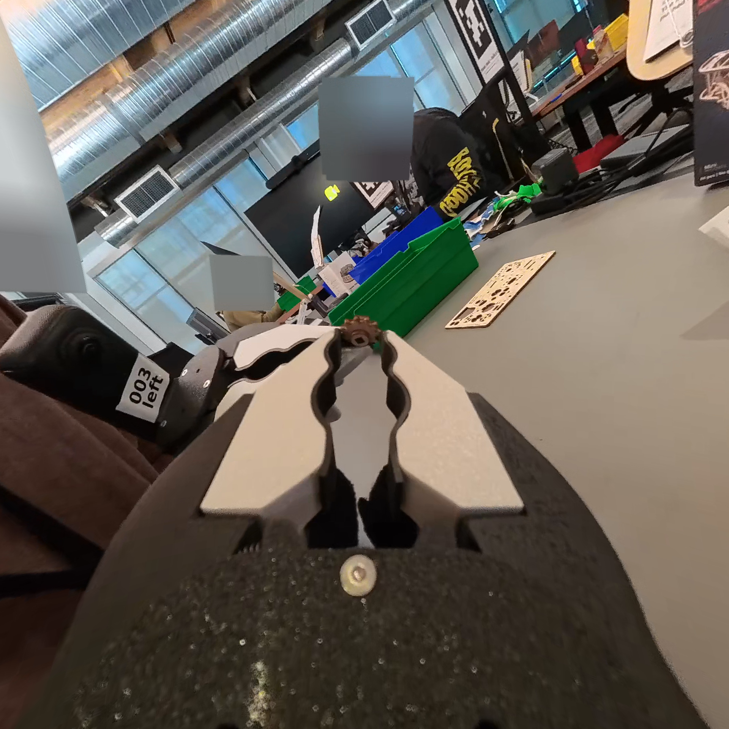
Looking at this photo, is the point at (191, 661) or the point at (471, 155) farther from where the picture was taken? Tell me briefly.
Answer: The farther one is the point at (471, 155).
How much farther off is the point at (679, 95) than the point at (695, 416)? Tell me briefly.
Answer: Roughly 74.8 inches.
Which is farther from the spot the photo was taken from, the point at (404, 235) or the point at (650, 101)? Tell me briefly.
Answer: The point at (650, 101) lies farther out.
